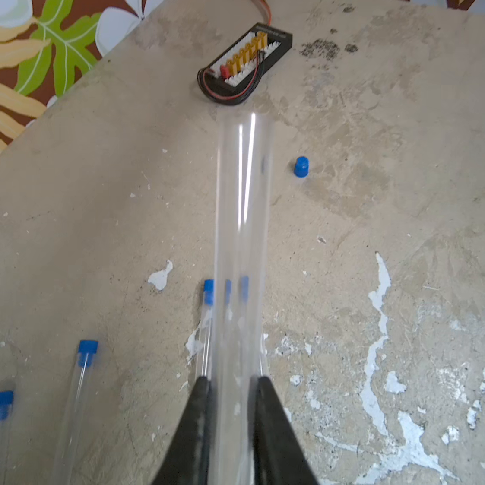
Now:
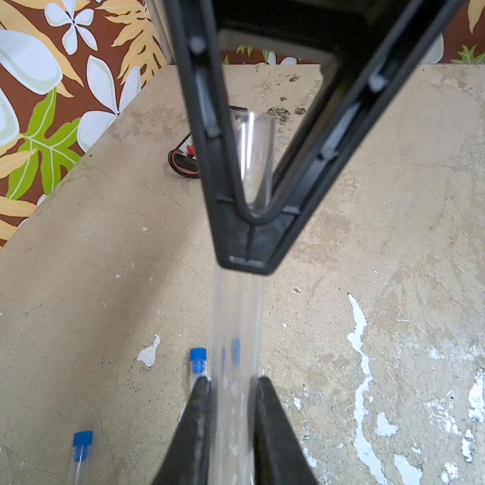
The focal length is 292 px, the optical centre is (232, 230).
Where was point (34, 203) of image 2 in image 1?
[44, 103]
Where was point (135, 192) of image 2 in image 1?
[156, 110]
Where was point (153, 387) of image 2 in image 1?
[162, 310]
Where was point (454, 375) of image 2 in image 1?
[473, 348]
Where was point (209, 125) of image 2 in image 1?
moved
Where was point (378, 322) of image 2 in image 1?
[403, 285]
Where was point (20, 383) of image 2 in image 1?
[25, 285]
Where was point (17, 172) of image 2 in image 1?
[27, 63]
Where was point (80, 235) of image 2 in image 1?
[94, 146]
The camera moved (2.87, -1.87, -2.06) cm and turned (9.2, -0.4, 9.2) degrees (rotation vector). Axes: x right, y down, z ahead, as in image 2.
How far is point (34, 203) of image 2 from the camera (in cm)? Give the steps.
Match in image 1: (44, 103)
Lens distortion: small, but non-square pixels can throw off triangulation
Depth ≈ 50.8 cm
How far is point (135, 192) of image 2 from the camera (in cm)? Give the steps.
Match in image 1: (156, 110)
Lens distortion: small, but non-square pixels can throw off triangulation
Depth ≈ 45.9 cm
